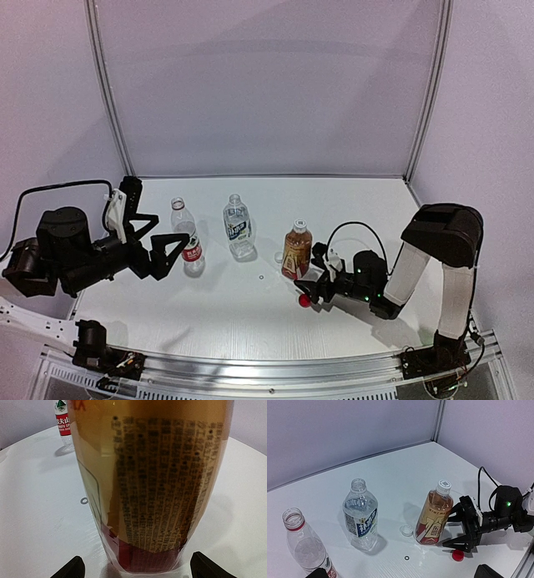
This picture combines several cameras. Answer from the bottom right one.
Prompt: How far must the arm move sideways so the gripper is aligned with the red-label bottle seen at (306,545)? In cm, please. Format: JSON Count right as positive.
Response: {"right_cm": -13.7}

Prompt: How far forward, along the gripper's axis, is the red-label bottle seen at (306,545) from the tips of the jaws? In cm, please. Format: JSON
Response: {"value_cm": 10.6}

